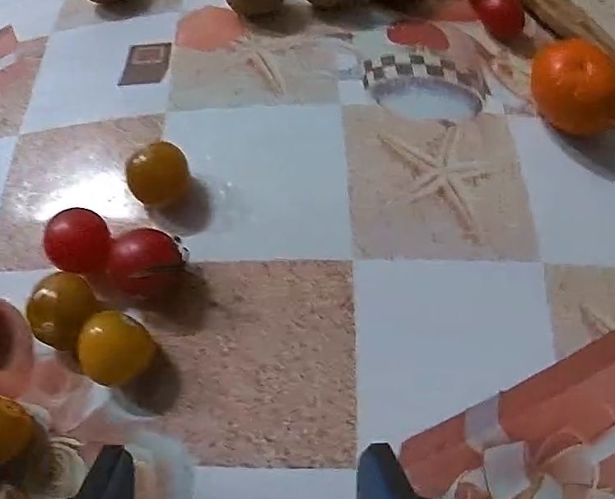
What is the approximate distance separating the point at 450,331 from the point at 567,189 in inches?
3.03

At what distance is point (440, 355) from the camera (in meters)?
0.148

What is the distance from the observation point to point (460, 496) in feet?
0.426

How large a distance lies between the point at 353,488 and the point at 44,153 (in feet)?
0.549

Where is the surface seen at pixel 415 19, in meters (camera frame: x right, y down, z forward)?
(0.050, -0.105, 0.209)

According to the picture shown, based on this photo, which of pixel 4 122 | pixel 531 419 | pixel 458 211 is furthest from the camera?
pixel 4 122

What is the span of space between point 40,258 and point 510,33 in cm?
21.3

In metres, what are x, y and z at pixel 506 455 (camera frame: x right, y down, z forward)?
(0.061, 0.059, 0.135)

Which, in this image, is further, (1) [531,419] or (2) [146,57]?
(2) [146,57]

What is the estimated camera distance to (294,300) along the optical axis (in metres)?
0.155

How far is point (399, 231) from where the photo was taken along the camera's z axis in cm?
16.5

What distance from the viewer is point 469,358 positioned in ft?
0.483

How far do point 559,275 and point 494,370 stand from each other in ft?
0.140

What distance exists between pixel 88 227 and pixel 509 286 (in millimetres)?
135

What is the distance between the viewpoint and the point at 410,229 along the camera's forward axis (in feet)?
0.541

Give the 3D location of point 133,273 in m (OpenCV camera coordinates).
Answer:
(-0.049, 0.006, 0.139)

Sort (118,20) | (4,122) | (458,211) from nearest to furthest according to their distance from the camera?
(458,211), (4,122), (118,20)

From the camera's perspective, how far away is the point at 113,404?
0.140 m

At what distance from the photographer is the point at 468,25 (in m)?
0.209

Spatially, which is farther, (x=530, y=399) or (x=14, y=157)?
(x=14, y=157)

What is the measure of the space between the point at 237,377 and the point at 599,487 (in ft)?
0.401

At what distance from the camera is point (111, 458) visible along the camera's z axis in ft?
0.329

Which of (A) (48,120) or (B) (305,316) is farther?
(A) (48,120)
